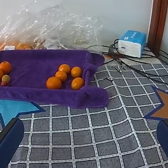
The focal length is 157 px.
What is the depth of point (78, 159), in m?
0.252
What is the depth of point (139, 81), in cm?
44.5
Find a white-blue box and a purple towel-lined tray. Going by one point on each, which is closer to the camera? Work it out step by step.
White-blue box: pixel (132, 46), depth ≈ 54.7 cm
Purple towel-lined tray: pixel (37, 95), depth ≈ 35.6 cm
Depths: 35.6 < 54.7
Answer: purple towel-lined tray
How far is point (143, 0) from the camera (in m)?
0.614
